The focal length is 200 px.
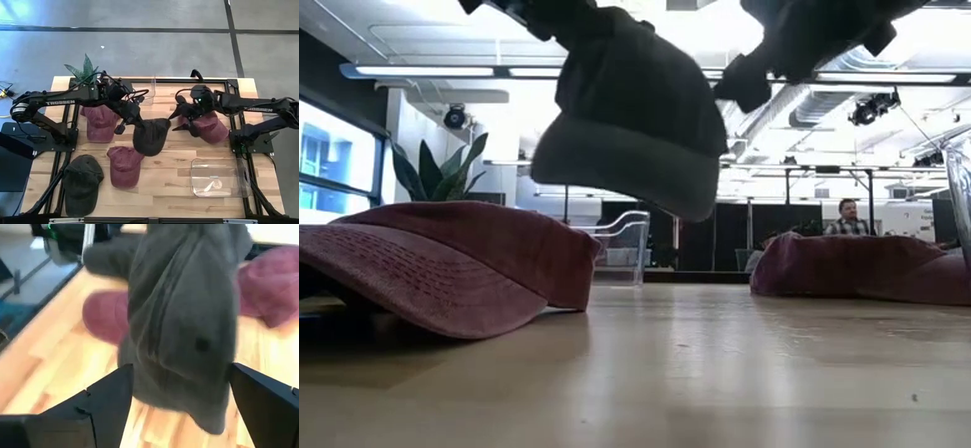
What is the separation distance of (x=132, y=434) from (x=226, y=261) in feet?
0.887

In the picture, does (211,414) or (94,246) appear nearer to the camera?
(211,414)

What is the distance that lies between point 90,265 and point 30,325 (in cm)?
22.4

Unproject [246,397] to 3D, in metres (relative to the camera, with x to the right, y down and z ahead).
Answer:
(0.043, 0.027, 0.085)

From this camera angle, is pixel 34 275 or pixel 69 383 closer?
pixel 69 383

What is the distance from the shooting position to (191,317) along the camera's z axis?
113 mm

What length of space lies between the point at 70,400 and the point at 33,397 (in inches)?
13.32

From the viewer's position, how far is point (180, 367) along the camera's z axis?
121 millimetres

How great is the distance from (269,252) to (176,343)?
42.5 centimetres

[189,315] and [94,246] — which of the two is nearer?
[189,315]

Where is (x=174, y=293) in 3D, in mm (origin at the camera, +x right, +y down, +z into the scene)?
(15, -24, 114)

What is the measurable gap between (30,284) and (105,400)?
2649 millimetres

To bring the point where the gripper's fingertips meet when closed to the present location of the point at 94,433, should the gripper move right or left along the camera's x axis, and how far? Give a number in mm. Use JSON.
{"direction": "left", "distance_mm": 36}

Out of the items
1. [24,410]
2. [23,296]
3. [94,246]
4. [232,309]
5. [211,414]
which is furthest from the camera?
[23,296]

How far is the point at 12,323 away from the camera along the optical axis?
1.458ft

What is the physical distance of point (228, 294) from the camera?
0.106 metres

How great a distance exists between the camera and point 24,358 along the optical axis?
0.407m

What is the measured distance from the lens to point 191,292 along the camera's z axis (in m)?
0.112

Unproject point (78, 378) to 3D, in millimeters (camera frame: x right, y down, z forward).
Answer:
(-123, 75, 364)

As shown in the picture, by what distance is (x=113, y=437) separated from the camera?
7.7cm

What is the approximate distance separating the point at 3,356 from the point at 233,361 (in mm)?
451

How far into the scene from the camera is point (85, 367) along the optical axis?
377 millimetres

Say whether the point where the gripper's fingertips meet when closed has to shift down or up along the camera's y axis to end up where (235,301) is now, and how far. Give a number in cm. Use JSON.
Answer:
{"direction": "up", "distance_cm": 3.7}

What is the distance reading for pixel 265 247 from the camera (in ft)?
1.833

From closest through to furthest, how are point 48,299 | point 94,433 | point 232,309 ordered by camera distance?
1. point 94,433
2. point 232,309
3. point 48,299

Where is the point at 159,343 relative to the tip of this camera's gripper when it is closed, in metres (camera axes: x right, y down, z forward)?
(-0.014, -0.014, 0.014)

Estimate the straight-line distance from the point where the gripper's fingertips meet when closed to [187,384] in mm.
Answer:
23
